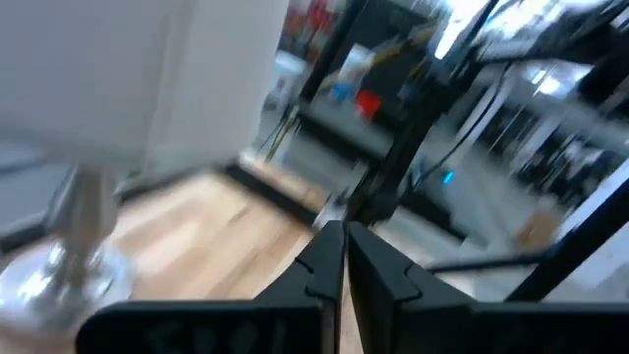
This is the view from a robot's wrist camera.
1. What's the camera depth reading for point [544, 257]?
A. 153 centimeters B. 60 centimeters C. 96 centimeters
B
2. What's the camera's distance to point [0, 121]?
A. 29 centimeters B. 51 centimeters C. 16 centimeters D. 9 centimeters
C
3. Compare the depth of point [216, 18] and point [169, 217]; which is closer to the camera?
A. point [216, 18] B. point [169, 217]
A
4. Can you see whether point [414, 206] or point [183, 283] is farther from the camera?
A. point [183, 283] B. point [414, 206]
B
5. Tell me if point [527, 289] is nearer to the camera than 100 centimeters.
A. Yes B. No
A
